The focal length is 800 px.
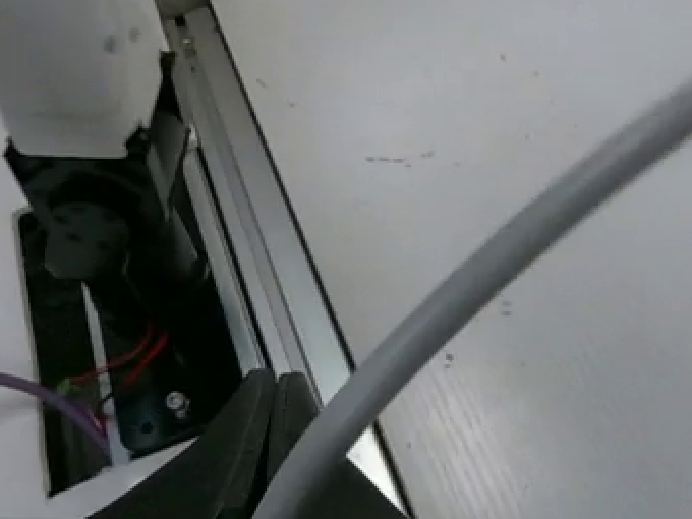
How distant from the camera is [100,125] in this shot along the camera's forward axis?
0.311 m

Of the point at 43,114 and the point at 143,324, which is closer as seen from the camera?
the point at 43,114

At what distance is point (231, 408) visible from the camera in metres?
0.122

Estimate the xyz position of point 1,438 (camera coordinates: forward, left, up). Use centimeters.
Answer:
(42.0, 18.7, -9.7)

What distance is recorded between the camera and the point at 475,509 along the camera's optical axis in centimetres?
36.1

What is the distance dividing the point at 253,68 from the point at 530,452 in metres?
0.329

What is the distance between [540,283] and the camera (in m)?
0.423

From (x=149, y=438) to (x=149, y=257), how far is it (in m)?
0.093

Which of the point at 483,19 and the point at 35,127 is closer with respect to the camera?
the point at 35,127

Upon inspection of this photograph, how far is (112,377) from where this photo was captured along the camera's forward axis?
42.4 cm

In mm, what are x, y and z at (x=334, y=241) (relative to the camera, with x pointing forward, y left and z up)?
(462, 7, 10)

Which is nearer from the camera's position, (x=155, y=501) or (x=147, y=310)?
(x=155, y=501)

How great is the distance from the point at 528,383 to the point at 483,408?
0.99 inches

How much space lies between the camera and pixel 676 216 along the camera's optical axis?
43.3cm

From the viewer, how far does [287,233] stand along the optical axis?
1.562ft

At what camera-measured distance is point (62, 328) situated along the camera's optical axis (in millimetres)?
453

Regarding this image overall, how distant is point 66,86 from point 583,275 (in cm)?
27.0

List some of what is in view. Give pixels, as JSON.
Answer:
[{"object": "cable", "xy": [554, 214]}]
